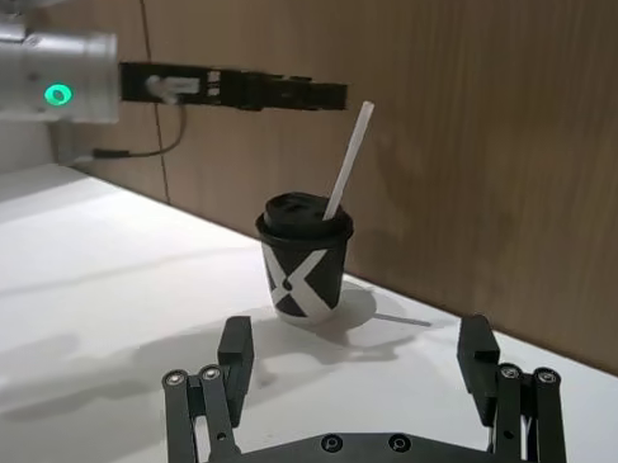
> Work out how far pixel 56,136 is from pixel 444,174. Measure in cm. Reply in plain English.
Pixel 56,136 and pixel 444,174 are 80.7 centimeters apart.
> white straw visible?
Yes
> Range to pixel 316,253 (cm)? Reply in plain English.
Along the camera's viewing axis, pixel 316,253 is 43.1 centimeters out.
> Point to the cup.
303,258
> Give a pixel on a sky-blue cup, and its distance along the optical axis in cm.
This image doesn't seem to have a sky-blue cup in it.
